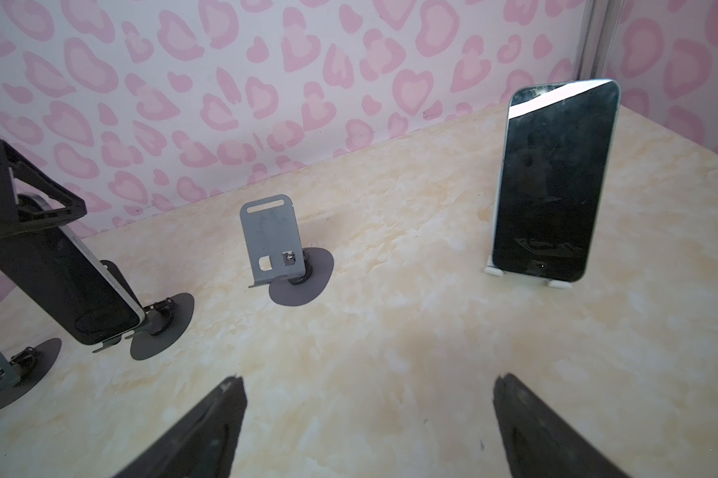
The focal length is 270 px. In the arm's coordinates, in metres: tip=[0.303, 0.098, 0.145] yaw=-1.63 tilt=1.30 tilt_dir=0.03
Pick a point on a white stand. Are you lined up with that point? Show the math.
White stand: pixel (560, 284)
Spot straight below the gripper: (425, 466)
Error right in the picture ≈ 0.134 m
Error up in the picture ≈ 0.106 m
Picture right, in the arm's axes = (cos(yaw), sin(yaw)) = (cos(-1.63), sin(-1.63)) = (-0.059, -0.998)
Picture up, in the arm's axes = (-sin(yaw), cos(yaw)) = (0.998, -0.059)
Move = error right × picture right + error up × picture up = 0.134 × (-0.059, -0.998) + 0.106 × (0.998, -0.059) = (0.098, -0.140) m
New position = tip + move = (0.303, 0.098) + (0.098, -0.140) = (0.401, -0.042) m
Length of the move = √(0.098² + (-0.140)²) = 0.171 m
Lined up (within 0.02 m)? 0.171 ≥ 0.02, so no
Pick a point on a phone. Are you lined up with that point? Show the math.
Phone: pixel (562, 116)
Spot straight below the gripper: (425, 466)
Error right in the picture ≈ 0.151 m
Error up in the picture ≈ 0.174 m
Picture right, in the arm's axes = (cos(yaw), sin(yaw)) = (cos(-1.63), sin(-1.63)) = (-0.059, -0.998)
Picture up, in the arm's axes = (-sin(yaw), cos(yaw)) = (0.998, -0.059)
Move = error right × picture right + error up × picture up = 0.151 × (-0.059, -0.998) + 0.174 × (0.998, -0.059) = (0.165, -0.161) m
New position = tip + move = (0.303, 0.098) + (0.165, -0.161) = (0.468, -0.063) m
Length of the move = √(0.165² + (-0.161)²) = 0.231 m
Lined up (within 0.02 m)? 0.231 ≥ 0.02, so no
